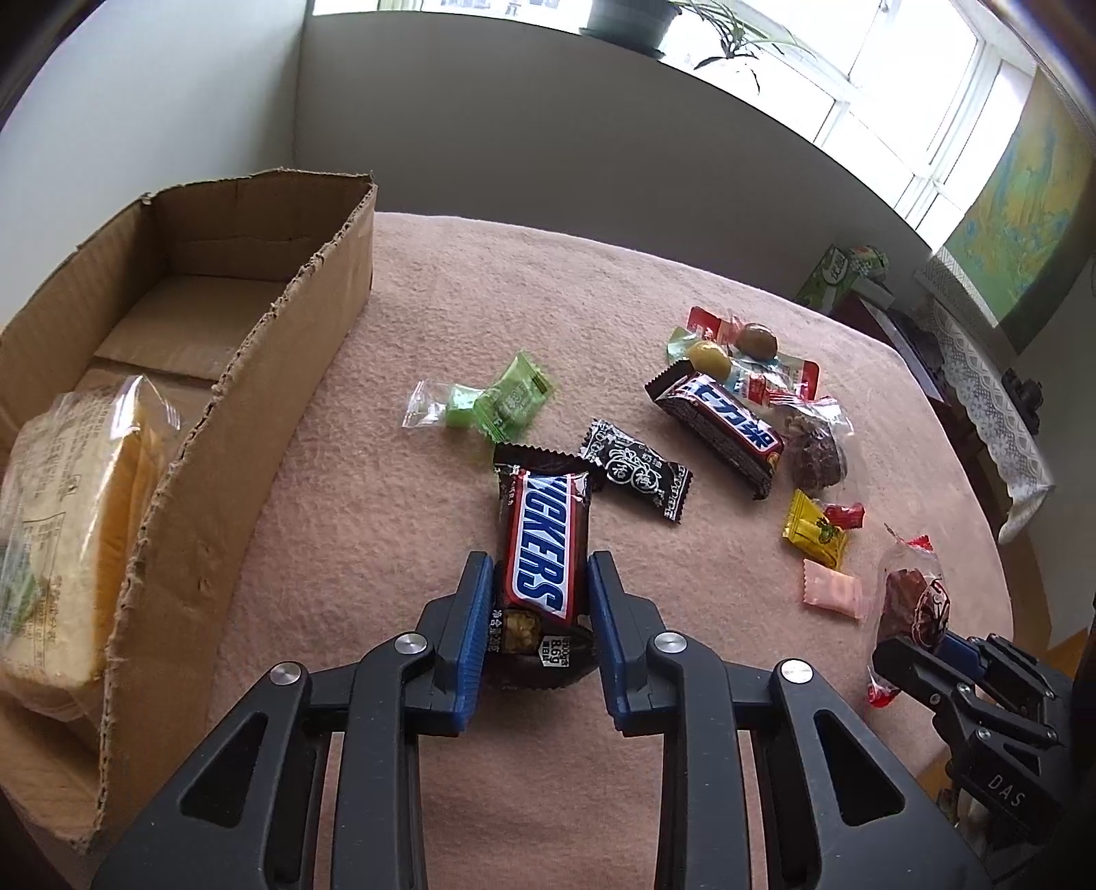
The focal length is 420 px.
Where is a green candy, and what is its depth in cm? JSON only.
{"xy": [515, 397], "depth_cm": 16.8}
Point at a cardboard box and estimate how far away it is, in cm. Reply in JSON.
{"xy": [226, 291], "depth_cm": 17.1}
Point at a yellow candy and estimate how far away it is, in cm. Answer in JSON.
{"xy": [808, 530], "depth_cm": 17.1}
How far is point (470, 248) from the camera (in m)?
0.244
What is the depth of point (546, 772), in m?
0.099
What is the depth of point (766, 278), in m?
0.813
